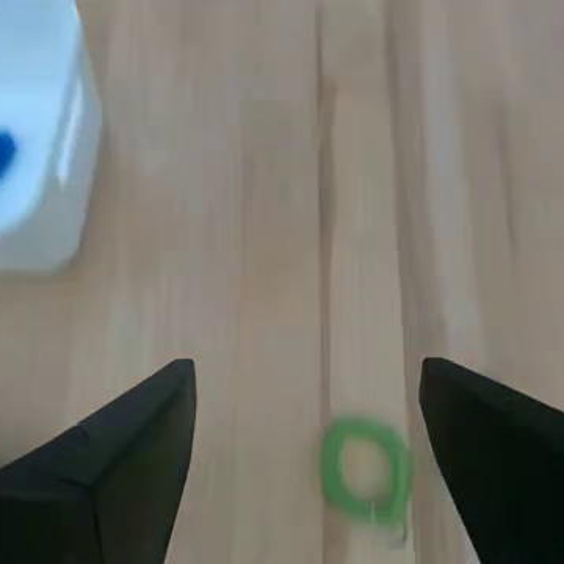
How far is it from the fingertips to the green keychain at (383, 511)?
roughly 0.18 meters
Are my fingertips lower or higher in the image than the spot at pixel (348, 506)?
higher
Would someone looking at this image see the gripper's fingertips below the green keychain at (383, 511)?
no
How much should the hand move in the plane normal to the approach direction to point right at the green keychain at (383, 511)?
0.05 meters right and 0.13 meters down
